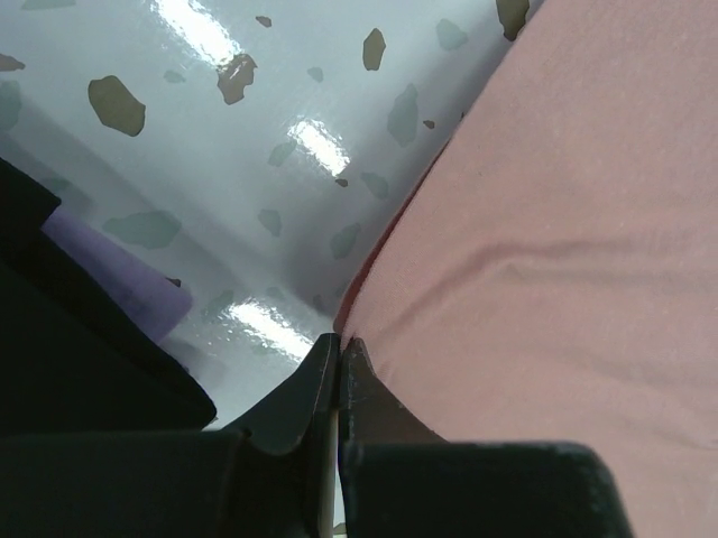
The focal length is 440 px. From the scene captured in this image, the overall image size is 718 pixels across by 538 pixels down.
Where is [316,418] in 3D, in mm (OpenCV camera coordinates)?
(-9, 27, 81)

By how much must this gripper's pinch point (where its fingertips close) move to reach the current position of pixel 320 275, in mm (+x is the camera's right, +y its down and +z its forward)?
(-11, -23, 32)

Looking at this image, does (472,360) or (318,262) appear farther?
(472,360)

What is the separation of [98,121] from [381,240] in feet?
0.36

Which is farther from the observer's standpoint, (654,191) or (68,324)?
(654,191)

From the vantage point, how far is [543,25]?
17.1 cm

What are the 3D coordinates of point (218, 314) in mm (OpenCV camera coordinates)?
(-59, 17, 173)

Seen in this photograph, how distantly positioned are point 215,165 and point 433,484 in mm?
147

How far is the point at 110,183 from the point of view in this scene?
0.15 m

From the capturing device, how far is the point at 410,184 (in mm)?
179

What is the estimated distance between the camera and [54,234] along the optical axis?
14.5cm

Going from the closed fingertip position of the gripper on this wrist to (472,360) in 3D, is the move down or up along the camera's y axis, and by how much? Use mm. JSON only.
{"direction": "down", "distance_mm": 20}

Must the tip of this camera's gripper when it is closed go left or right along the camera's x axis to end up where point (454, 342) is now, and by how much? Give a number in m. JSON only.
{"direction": "right", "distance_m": 0.052}

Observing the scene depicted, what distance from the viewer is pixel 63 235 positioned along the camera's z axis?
146 mm

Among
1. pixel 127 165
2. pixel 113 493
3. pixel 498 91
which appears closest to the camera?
pixel 113 493

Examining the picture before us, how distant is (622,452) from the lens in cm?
28.5

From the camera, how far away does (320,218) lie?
0.567ft

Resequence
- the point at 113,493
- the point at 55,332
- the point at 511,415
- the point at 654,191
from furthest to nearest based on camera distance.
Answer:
1. the point at 511,415
2. the point at 654,191
3. the point at 55,332
4. the point at 113,493

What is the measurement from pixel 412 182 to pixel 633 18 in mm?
117

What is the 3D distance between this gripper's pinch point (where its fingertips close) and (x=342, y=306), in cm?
4.2

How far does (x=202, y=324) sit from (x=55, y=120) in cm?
8.5

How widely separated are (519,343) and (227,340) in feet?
0.48

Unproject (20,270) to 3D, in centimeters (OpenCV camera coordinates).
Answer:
(-9.0, -0.1, 11.2)

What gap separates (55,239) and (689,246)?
0.971ft

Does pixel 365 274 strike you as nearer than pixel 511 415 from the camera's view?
Yes

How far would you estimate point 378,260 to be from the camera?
7.09 inches

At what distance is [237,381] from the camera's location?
0.19m
